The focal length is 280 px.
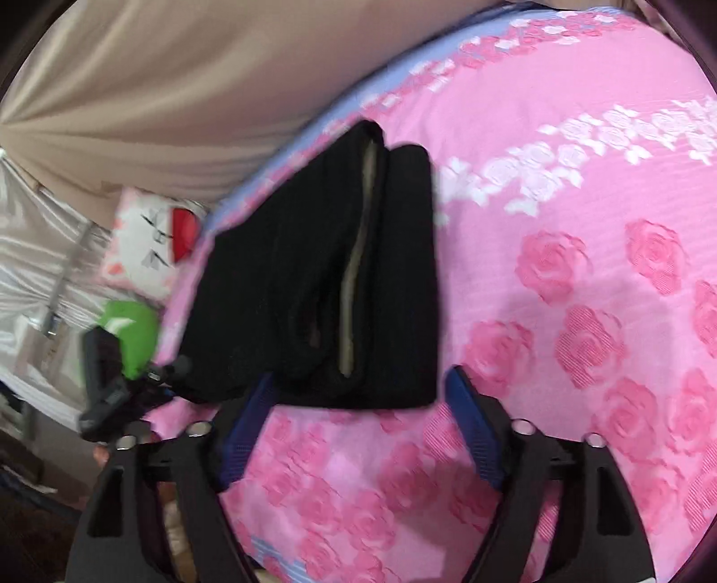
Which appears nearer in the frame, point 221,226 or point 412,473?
point 412,473

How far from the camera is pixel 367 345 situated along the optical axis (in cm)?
13.9

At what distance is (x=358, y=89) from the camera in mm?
414

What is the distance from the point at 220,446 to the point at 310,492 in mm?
114

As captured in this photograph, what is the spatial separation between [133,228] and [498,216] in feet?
3.215

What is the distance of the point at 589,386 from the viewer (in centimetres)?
8.0

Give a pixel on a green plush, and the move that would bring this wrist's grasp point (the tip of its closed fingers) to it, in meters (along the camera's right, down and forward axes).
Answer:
[130, 328], offset (-0.717, 0.045, 0.517)

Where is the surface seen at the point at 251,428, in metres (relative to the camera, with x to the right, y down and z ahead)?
(-0.039, 0.046, 0.087)

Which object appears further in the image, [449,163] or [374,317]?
[449,163]

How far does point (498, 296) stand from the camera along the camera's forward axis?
0.410 ft

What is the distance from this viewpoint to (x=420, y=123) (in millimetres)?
233

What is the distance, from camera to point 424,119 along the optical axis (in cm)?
23.1

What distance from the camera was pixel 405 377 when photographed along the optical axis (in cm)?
12.6

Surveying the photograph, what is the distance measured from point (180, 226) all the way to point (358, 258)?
847mm

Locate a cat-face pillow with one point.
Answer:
(148, 242)

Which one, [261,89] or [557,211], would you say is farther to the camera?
[261,89]

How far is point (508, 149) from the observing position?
152 millimetres

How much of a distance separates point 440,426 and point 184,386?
0.252 meters

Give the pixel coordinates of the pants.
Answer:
[314,287]

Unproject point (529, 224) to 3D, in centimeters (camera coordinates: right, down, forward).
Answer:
(9.2, -4.2, 12.6)
